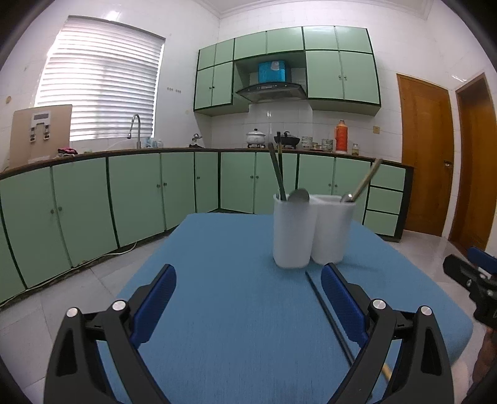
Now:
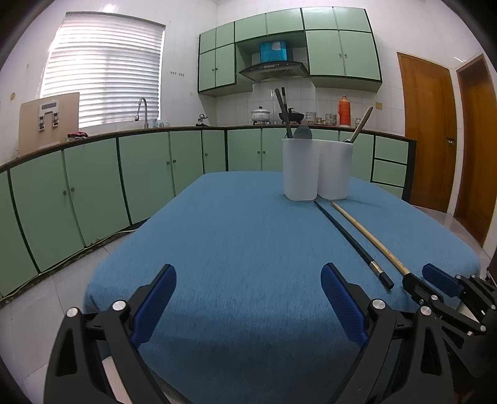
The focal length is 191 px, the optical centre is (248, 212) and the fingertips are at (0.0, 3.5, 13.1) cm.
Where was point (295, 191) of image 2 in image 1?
[286, 258]
